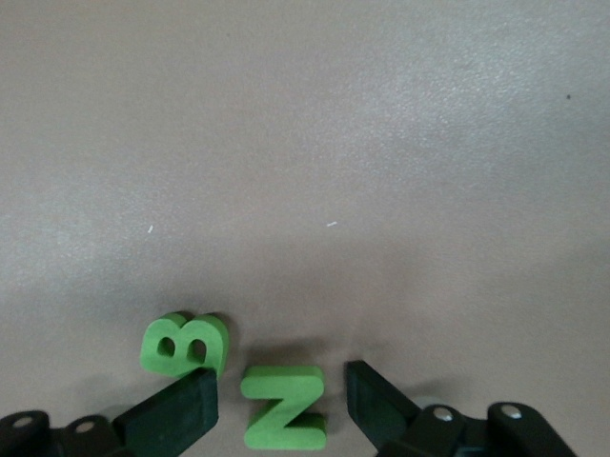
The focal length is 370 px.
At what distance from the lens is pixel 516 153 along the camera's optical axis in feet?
0.432

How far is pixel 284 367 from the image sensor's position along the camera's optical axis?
143 mm

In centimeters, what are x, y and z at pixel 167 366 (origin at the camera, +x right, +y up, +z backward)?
(-5.3, -5.1, -13.8)

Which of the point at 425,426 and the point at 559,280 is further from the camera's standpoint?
the point at 559,280

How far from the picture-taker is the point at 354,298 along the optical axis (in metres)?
0.140

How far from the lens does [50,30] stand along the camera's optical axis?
14.1cm

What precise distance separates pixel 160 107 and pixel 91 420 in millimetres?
108

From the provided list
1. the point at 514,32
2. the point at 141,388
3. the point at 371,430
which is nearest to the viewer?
the point at 371,430

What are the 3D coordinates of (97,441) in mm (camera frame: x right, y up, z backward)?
(-57, -58, -100)

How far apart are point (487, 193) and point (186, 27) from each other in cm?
12.8

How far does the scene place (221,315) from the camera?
14.5 centimetres

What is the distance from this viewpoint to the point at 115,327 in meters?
0.149

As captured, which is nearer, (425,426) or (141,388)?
(425,426)

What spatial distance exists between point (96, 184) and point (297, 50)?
9.3cm

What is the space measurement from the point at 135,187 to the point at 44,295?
0.198 feet

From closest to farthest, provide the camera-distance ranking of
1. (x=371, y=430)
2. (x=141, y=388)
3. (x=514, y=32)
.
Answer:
(x=371, y=430), (x=514, y=32), (x=141, y=388)

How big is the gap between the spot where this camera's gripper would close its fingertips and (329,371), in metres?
0.029

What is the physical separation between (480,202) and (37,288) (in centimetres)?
17.8

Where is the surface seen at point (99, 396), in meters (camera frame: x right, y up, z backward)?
(-0.086, -0.069, -0.152)

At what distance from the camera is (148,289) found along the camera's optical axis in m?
0.146

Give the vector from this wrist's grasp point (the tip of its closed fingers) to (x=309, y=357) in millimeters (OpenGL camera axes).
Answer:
(12, 10, 20)

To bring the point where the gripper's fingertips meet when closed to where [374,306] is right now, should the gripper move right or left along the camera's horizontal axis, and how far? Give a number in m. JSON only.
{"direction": "right", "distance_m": 0.036}

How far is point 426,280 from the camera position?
0.452 ft

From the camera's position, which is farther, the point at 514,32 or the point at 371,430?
the point at 514,32

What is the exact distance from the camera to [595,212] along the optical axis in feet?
0.431

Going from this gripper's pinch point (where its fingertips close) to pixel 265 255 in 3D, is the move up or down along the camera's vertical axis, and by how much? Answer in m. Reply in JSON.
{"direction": "up", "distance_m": 0.050}

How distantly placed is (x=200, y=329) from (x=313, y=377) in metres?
0.045
